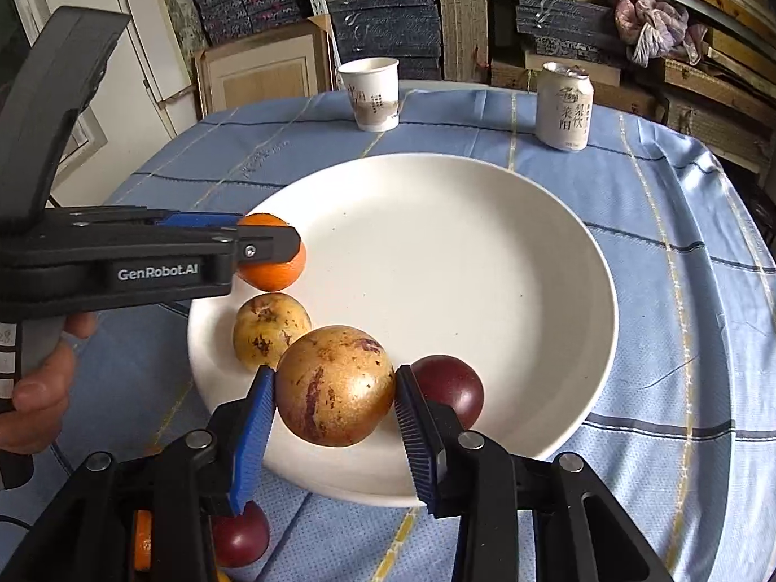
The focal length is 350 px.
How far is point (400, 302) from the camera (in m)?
0.215
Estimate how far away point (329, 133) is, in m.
0.412
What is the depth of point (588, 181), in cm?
26.0
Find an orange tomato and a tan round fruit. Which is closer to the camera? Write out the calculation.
Orange tomato: pixel (270, 277), depth ≈ 17.9 cm
Tan round fruit: pixel (335, 376), depth ≈ 10.7 cm
Compare the depths: 10.7 < 17.9
Closer: tan round fruit
